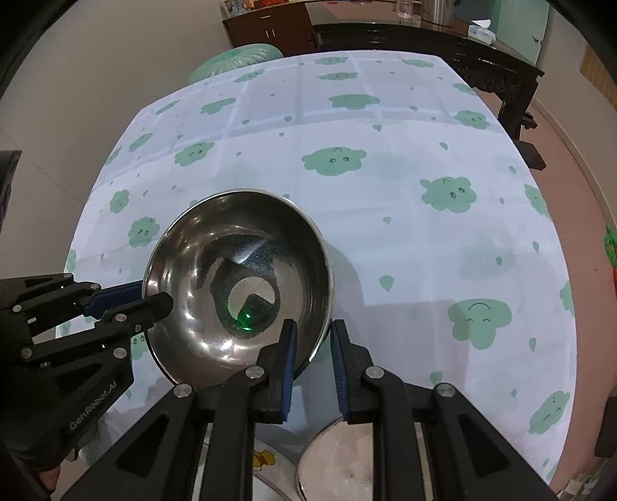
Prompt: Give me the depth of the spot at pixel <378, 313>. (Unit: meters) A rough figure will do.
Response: The camera is 0.18 m from the spot at pixel <378, 313>.

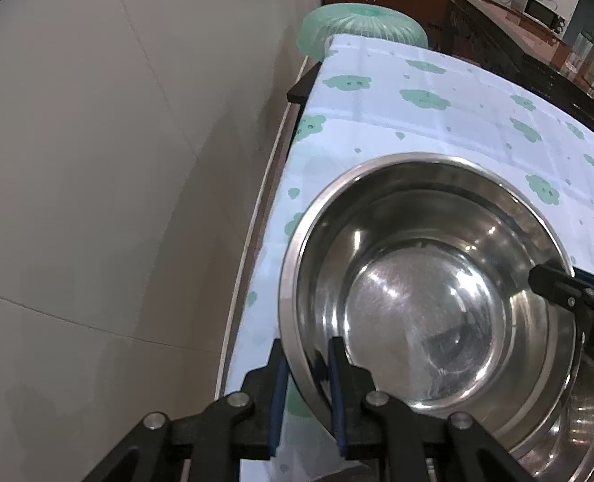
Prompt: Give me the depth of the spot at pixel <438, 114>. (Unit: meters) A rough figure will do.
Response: The camera is 0.30 m from the spot at pixel <438, 114>.

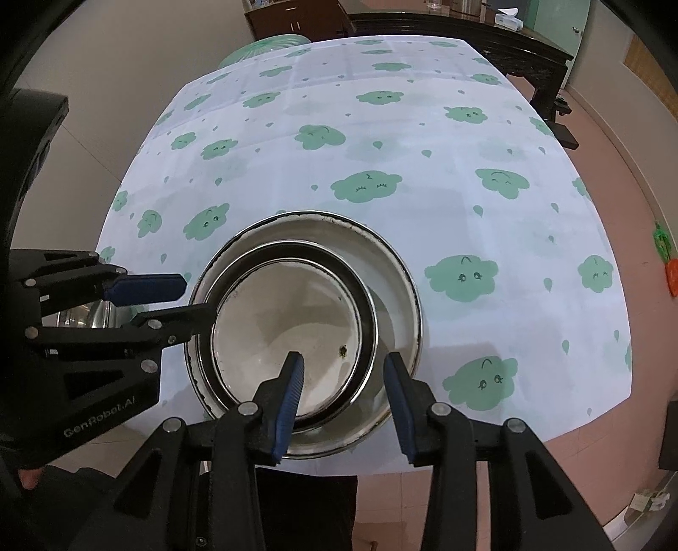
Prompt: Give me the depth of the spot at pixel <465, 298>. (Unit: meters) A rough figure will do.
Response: The camera is 0.20 m from the spot at pixel <465, 298>.

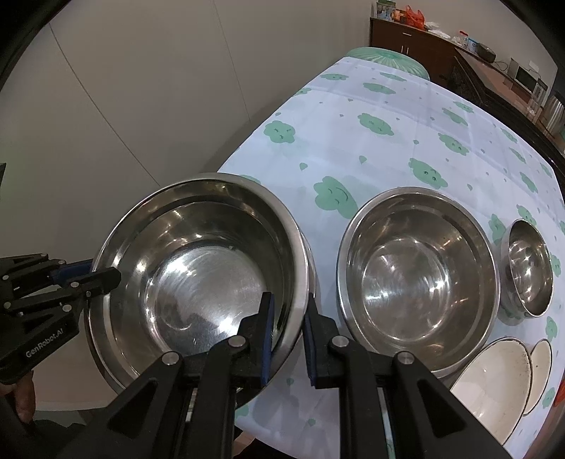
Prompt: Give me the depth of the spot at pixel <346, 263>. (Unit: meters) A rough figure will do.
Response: The camera is 0.16 m from the spot at pixel <346, 263>.

